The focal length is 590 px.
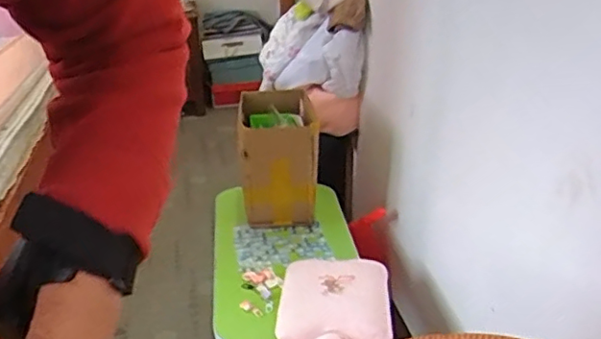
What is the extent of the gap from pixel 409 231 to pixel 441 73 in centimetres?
35.5

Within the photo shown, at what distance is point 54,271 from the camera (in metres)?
0.274

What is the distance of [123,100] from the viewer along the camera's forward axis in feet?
1.014

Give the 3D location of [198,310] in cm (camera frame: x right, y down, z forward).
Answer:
(-26.5, 36.3, 147.9)

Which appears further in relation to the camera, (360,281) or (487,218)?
(360,281)

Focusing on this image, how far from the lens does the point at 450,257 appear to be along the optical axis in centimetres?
103.1

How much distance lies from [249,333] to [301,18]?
33.75 inches

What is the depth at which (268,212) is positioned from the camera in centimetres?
127.4

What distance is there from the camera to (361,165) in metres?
1.520

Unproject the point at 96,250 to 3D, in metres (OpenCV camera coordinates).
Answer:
(-0.099, 0.039, 0.275)

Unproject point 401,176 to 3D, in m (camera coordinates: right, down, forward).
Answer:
(0.201, 0.016, 1.239)

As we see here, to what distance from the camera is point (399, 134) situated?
123.2 centimetres

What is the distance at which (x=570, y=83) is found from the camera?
65.1cm

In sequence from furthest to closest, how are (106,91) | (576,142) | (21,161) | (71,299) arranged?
(21,161) → (576,142) → (106,91) → (71,299)

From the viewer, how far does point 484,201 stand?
92.6 centimetres

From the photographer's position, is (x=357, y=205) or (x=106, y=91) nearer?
(x=106, y=91)

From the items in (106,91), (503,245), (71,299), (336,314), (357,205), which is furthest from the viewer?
(357,205)

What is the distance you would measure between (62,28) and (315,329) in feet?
2.526

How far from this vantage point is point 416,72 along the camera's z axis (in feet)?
3.640

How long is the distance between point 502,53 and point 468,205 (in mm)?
271

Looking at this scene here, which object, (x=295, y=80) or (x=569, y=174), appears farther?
(x=295, y=80)

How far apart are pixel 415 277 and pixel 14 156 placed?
2.972ft

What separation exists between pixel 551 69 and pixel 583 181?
0.130 m
